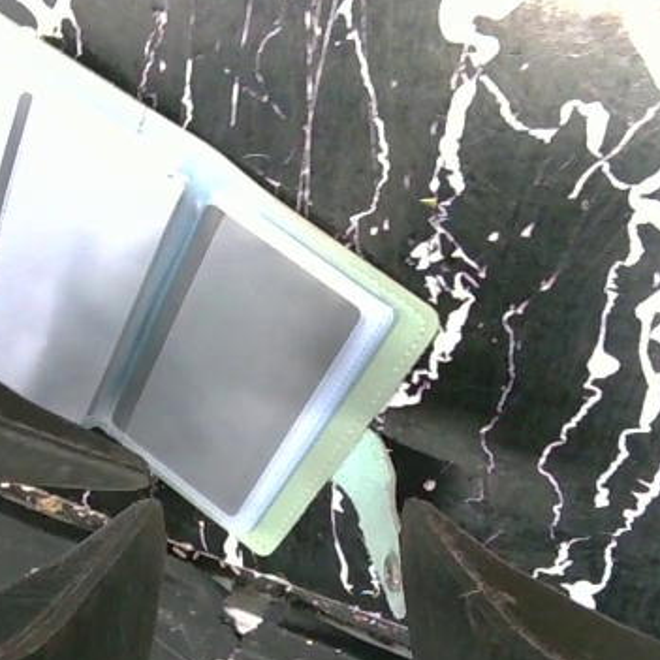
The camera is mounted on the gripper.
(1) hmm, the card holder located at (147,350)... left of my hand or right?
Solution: Left.
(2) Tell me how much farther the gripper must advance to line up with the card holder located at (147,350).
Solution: ~3.3 in.
